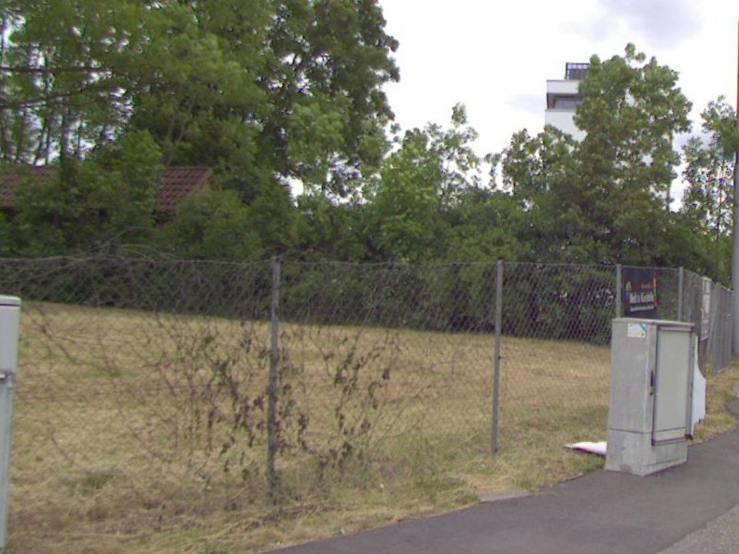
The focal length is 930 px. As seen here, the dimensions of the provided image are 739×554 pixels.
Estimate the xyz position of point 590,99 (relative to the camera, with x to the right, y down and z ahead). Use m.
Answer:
(5.02, -3.87, 20.55)

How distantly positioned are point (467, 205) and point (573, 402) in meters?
14.1

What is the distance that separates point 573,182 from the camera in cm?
1962

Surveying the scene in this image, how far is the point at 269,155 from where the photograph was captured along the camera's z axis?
102ft

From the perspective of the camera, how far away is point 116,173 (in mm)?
23832

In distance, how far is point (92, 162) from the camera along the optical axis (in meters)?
26.0

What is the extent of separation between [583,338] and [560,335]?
1.81 ft

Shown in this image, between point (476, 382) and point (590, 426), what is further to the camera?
point (476, 382)

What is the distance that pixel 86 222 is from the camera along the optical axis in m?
25.4

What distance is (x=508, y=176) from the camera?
22320 millimetres

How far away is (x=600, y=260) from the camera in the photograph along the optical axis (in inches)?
782

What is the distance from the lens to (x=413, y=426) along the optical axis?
25.4 ft

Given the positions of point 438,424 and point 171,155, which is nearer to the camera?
point 438,424

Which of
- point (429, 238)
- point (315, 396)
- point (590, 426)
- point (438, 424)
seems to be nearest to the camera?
point (438, 424)

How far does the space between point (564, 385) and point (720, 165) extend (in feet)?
36.4

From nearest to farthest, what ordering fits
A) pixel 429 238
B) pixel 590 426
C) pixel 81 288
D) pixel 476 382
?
pixel 590 426 → pixel 476 382 → pixel 429 238 → pixel 81 288

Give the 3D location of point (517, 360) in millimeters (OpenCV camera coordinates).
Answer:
(2423, 1303, 14894)

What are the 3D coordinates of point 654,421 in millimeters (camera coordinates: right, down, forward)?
(2167, 1053, 6828)

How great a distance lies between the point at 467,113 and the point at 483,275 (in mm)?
5674

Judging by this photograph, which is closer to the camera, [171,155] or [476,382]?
[476,382]

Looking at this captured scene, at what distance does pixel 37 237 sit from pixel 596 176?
1474 cm

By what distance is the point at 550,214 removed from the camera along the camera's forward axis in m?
19.9

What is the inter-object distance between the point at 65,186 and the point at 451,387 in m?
18.0
